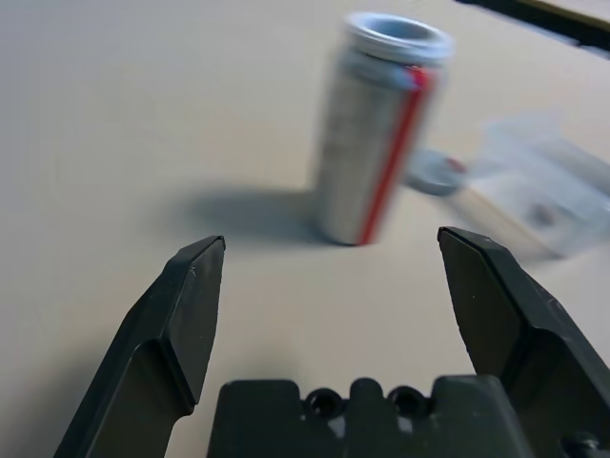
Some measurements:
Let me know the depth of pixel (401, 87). 151 millimeters
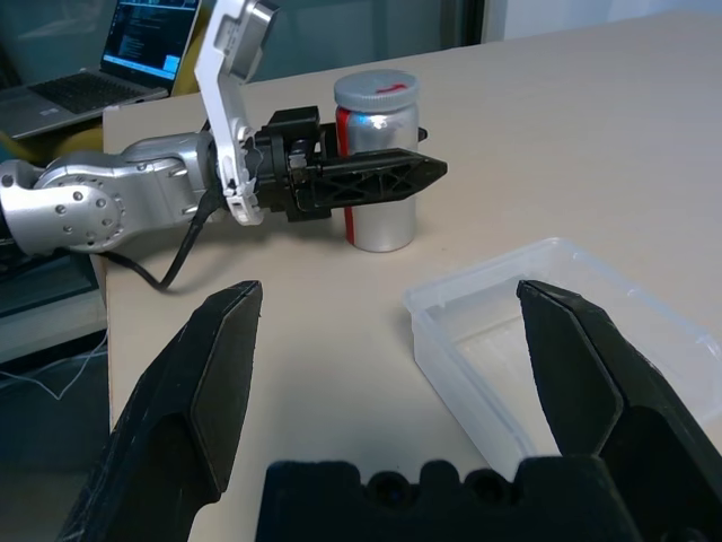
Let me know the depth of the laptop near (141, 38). 742 millimeters
